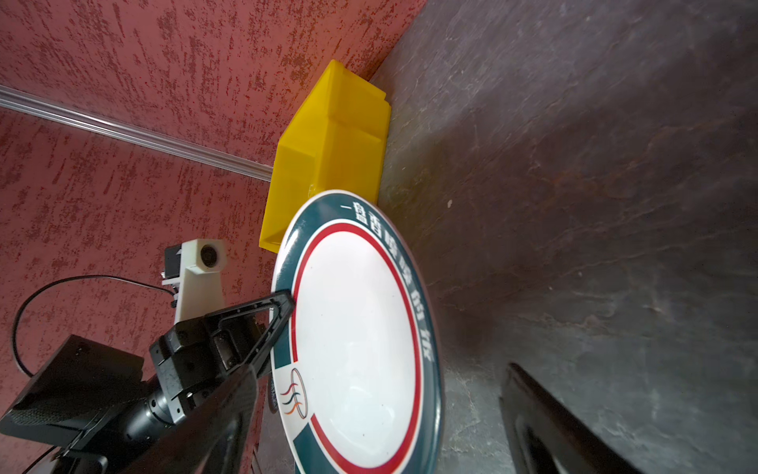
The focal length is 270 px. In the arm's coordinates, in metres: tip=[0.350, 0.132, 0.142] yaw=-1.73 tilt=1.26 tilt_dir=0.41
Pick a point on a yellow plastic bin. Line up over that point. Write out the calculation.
Yellow plastic bin: pixel (332, 143)
Going straight down, the gripper lands at: (425, 380)
Gap right in the picture ≈ -0.140 m
Gap up in the picture ≈ 0.233 m
Picture right, in the arm's axes = (cos(yaw), sin(yaw)) = (cos(-1.73), sin(-1.73)) = (-0.159, -0.987)
Picture up, in the arm's axes = (-sin(yaw), cos(yaw)) = (0.987, -0.159)
Move = gap right × picture right + gap up × picture up = -0.140 × (-0.159, -0.987) + 0.233 × (0.987, -0.159) = (0.252, 0.101) m
Target = tip + move = (0.350, 0.132) + (0.252, 0.101) = (0.602, 0.233) m
Length of the move = √(0.252² + 0.101²) = 0.271 m
Lined up before the move (within 0.02 m)? 0.271 ≥ 0.02, so no
